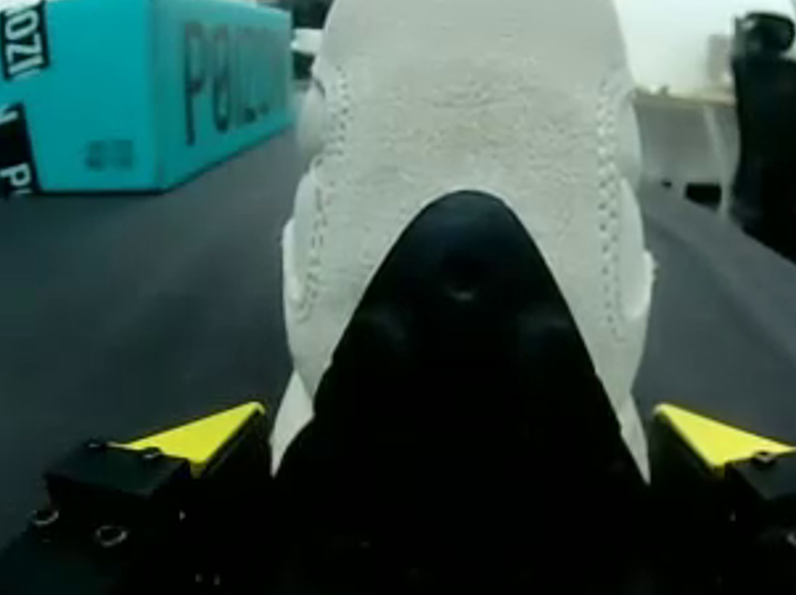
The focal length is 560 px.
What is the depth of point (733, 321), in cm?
20.7
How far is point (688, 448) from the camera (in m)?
0.085
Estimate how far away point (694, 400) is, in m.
0.153
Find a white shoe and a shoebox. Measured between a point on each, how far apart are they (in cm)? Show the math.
White shoe: at (469, 70), depth ≈ 8.9 cm
Shoebox: at (133, 85), depth ≈ 34.9 cm
Gap in the image plane ≈ 25.1 cm
Depth gap = 34.9 - 8.9 = 26.0 cm
Distance = √(gap in the image plane² + depth gap²) = √(25.1² + 26.0²) = 36.1 cm
